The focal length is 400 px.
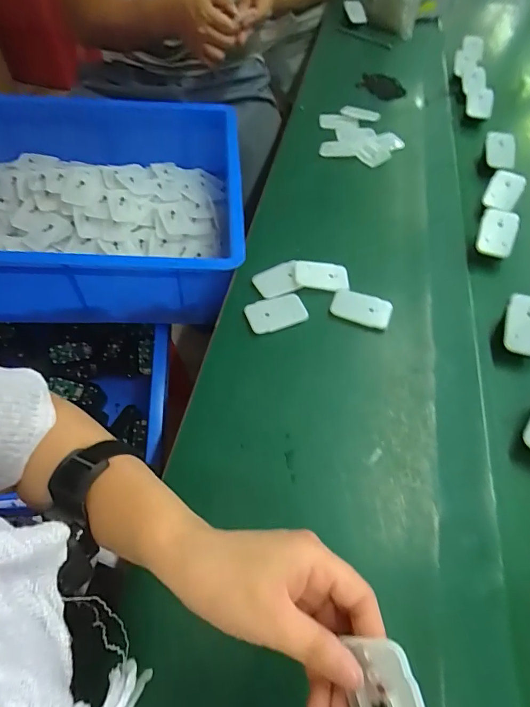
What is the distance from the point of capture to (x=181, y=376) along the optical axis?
3.240 ft

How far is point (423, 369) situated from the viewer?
0.434m

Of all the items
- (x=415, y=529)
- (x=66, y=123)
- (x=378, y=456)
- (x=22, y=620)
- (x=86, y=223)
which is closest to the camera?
(x=22, y=620)

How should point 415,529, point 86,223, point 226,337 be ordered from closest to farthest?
point 415,529 → point 226,337 → point 86,223

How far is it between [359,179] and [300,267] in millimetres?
239

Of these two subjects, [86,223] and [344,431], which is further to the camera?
[86,223]

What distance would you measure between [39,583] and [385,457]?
28.6 centimetres

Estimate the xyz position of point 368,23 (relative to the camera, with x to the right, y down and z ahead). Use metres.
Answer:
(0.214, -0.680, 0.822)

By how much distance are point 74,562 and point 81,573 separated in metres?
0.011

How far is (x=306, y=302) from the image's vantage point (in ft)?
1.568

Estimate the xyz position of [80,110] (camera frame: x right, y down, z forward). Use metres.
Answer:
(-0.309, -0.408, 0.668)

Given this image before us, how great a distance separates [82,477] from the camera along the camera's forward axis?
0.887ft

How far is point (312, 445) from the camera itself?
1.262 feet

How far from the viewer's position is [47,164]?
2.219 feet

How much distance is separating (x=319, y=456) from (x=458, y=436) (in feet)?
0.445

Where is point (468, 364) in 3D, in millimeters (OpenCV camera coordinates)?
(218, 12, 427)

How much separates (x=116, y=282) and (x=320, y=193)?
353 mm

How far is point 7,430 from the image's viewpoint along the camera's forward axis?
0.863 ft

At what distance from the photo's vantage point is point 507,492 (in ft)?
1.210

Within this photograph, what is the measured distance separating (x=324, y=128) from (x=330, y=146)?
0.046 metres

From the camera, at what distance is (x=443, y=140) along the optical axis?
25.12 inches

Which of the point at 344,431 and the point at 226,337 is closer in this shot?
the point at 344,431

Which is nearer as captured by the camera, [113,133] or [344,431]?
[344,431]
